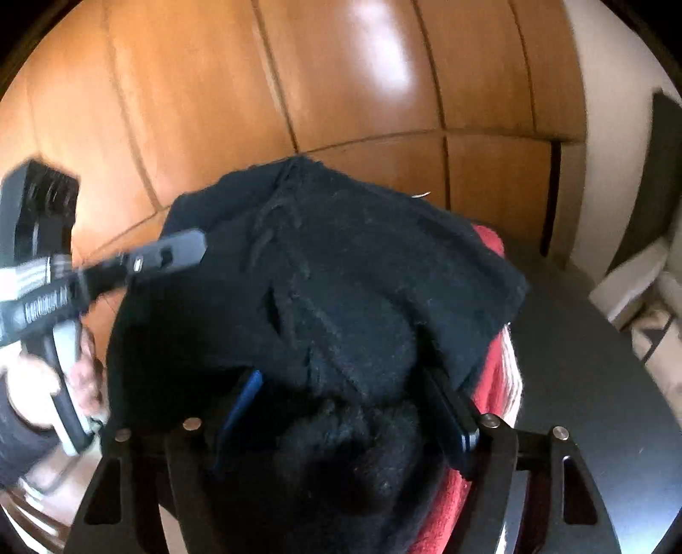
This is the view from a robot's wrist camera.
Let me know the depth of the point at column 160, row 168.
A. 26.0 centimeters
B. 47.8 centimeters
B
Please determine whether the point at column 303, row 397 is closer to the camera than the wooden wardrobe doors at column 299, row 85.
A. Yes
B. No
A
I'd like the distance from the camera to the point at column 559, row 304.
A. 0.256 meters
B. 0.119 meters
A
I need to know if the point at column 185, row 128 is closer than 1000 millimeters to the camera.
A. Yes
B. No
A
